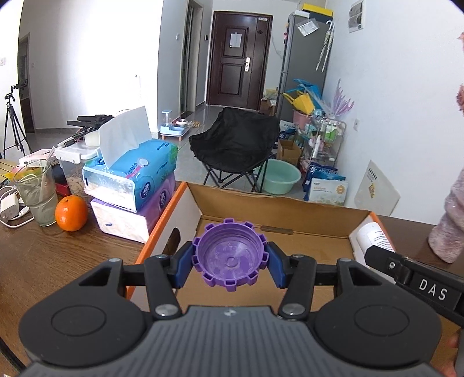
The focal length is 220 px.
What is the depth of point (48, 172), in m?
0.28
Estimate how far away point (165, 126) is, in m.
2.54
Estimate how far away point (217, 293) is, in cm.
26.0
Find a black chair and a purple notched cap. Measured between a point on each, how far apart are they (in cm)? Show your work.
Black chair: pixel (235, 148), depth ~ 152.1 cm
Purple notched cap: pixel (229, 255), depth ~ 14.8 cm
Offset in the image plane ~ 36.6 cm
Depth offset = 152.1 - 14.8 = 137.3 cm
Total distance = sqrt(offset in the image plane**2 + depth offset**2) = sqrt(36.6**2 + 137.3**2) = 142.1 cm
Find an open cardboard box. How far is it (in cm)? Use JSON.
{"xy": [278, 203], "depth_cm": 33.6}
